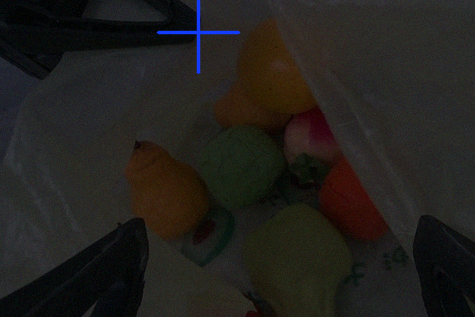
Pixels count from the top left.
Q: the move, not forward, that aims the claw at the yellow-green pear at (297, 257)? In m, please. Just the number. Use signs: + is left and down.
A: [-0.011, 0.096]
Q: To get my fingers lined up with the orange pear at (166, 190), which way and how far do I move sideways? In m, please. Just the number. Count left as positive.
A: 0.090
